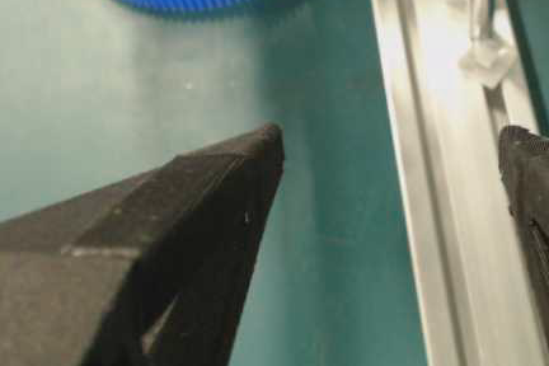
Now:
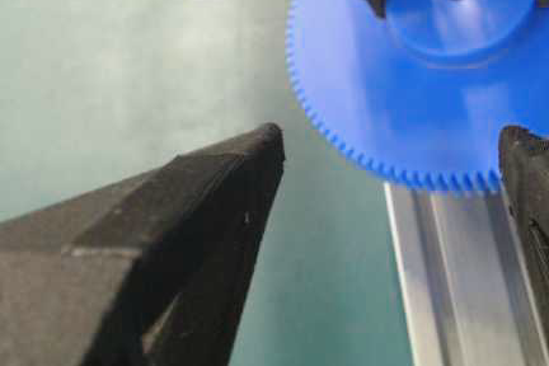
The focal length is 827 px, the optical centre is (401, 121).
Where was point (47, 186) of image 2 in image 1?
[43, 118]
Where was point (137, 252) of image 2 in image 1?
on the gripper
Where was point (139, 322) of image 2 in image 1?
on the gripper
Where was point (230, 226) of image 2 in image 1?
on the gripper
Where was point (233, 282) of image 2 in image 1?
on the gripper
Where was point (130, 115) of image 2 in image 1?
[127, 45]
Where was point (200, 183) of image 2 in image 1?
on the gripper
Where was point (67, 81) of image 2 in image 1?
[62, 9]
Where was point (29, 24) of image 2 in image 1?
out of view
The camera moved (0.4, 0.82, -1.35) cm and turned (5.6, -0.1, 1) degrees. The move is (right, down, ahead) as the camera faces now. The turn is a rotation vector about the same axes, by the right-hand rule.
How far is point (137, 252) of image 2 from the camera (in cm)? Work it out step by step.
Match in image 1: it moves with the camera, so can't triangulate
Depth: about 8.7 cm
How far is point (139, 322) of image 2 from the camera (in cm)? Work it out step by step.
Match in image 1: it moves with the camera, so can't triangulate
Depth: about 8.6 cm
